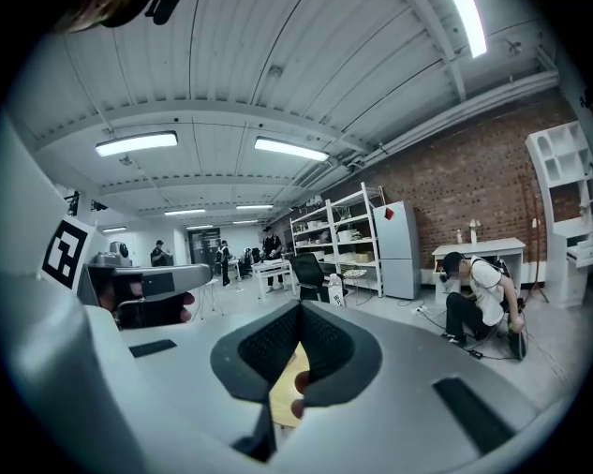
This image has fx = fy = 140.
* **the surface at (x=419, y=260)-the surface at (x=353, y=214) closer to camera:** surface at (x=419, y=260)
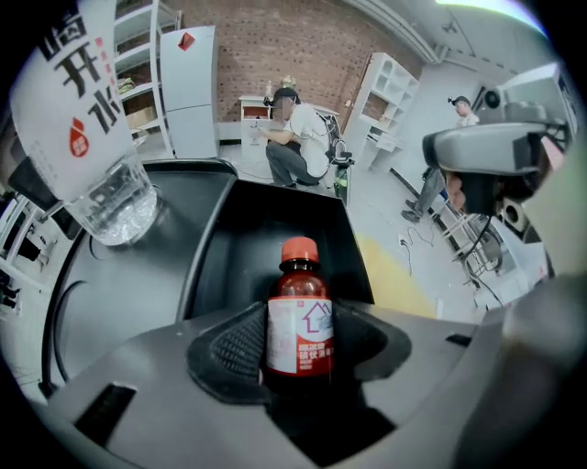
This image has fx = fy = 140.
* **the surface at (x=411, y=136)-the surface at (x=395, y=234) closer to camera:** surface at (x=395, y=234)
